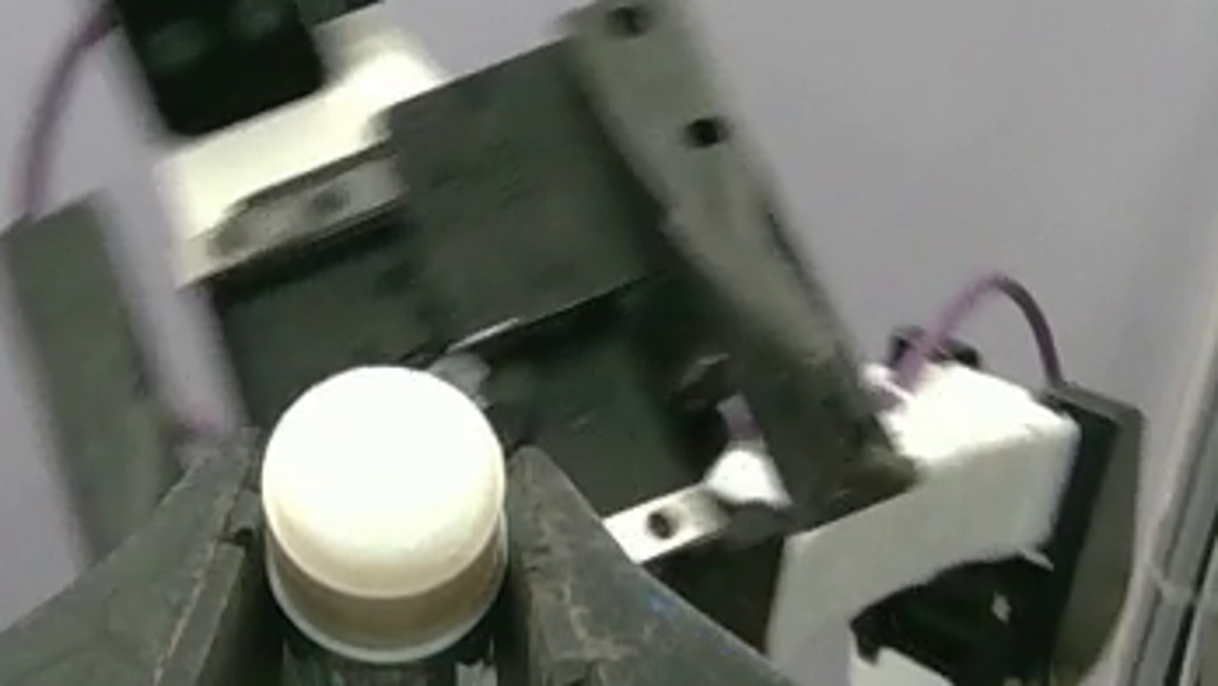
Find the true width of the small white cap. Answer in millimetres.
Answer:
17 millimeters.
